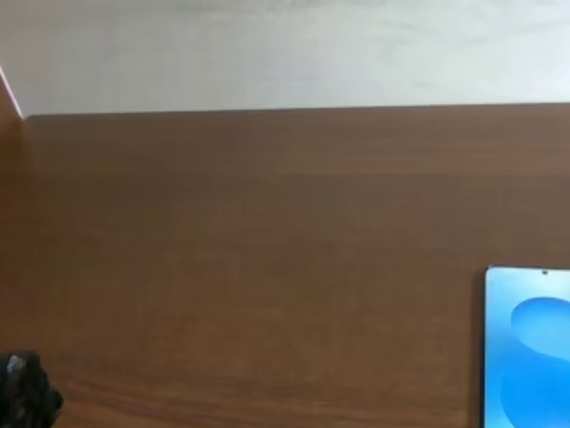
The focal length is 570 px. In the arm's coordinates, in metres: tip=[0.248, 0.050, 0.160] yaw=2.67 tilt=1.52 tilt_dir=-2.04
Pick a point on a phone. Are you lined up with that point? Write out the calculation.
Phone: at (537, 362)
Where the gripper would land if it went straight down: below the image
Error right in the image: about 0.098 m
Error up in the image: about 0.143 m
Image right, in the arm's axes = (cos(yaw), sin(yaw)) = (cos(2.67), sin(2.67)) = (-0.891, 0.454)
Image up, in the arm's axes = (-sin(yaw), cos(yaw)) = (-0.454, -0.891)
Move = error right * image right + error up * image up = 0.098 * (-0.891, 0.454) + 0.143 * (-0.454, -0.891) = (-0.152, -0.083) m
New position = tip + move = (0.248, 0.050) + (-0.152, -0.083) = (0.096, -0.033) m
Distance to move = sqrt((-0.152)^2 + (-0.083)^2) = 0.173 m
Lined up (within 0.02 m)? 0.173 >= 0.02, so no
